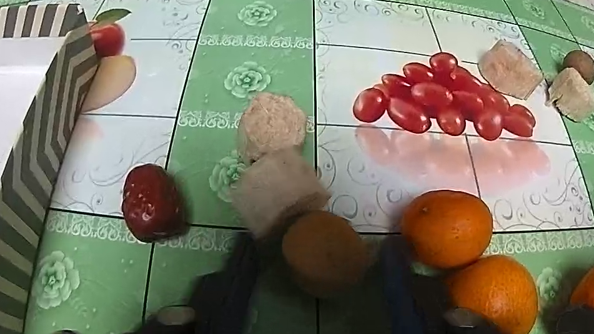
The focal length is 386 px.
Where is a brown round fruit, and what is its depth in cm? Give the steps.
Location: (327, 260)
Edge pixels: (292, 222), (353, 284)
Size in pixels = √((353 - 292)² + (284 - 222)²) = 87 px
Real size ≈ 2.6 cm
Distance = focal length · real size / size in pixels = 386 · 2.6 / 87 = 11.5 cm
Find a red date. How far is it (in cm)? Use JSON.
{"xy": [150, 201], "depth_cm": 11.8}
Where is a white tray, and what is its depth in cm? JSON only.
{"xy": [29, 146], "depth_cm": 10.6}
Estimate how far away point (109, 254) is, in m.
0.12
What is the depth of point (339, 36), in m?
0.19
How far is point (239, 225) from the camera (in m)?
0.13
